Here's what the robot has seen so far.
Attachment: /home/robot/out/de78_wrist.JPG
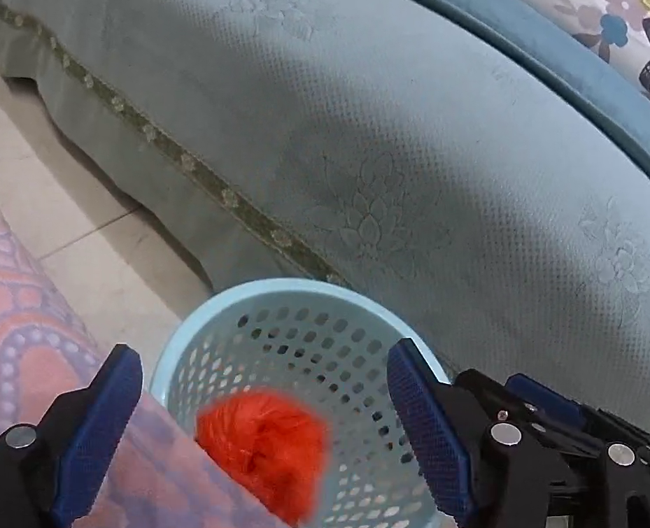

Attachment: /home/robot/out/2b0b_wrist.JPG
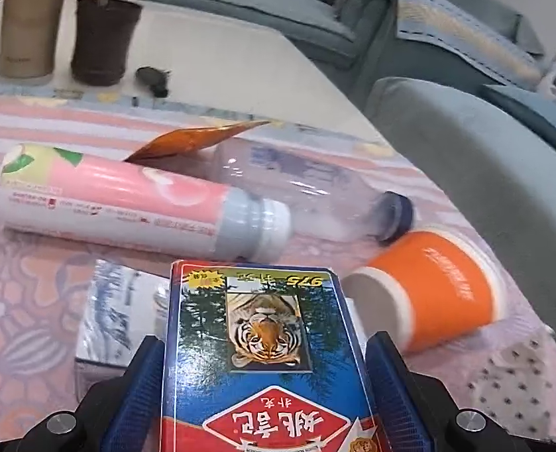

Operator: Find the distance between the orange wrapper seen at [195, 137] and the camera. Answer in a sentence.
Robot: The z-distance from the camera to the orange wrapper seen at [195, 137] is 246 mm.
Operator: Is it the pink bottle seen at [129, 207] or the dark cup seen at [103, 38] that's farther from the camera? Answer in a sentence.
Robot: Measured from the camera, the farther of the pink bottle seen at [129, 207] and the dark cup seen at [103, 38] is the dark cup.
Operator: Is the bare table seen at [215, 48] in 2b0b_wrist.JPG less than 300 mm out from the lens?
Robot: No
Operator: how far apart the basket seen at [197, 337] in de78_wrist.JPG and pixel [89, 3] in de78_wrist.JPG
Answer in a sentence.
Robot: Pixel [89, 3] in de78_wrist.JPG lies at a distance from the basket seen at [197, 337] in de78_wrist.JPG of about 527 mm.
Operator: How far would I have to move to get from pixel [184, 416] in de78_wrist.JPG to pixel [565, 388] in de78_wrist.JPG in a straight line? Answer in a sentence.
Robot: Going straight from pixel [184, 416] in de78_wrist.JPG to pixel [565, 388] in de78_wrist.JPG covers 376 mm.
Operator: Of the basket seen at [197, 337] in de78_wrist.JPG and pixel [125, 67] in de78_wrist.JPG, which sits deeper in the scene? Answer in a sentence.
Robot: Ranking the basket seen at [197, 337] in de78_wrist.JPG and pixel [125, 67] in de78_wrist.JPG by depth, the farther comes out as pixel [125, 67] in de78_wrist.JPG.
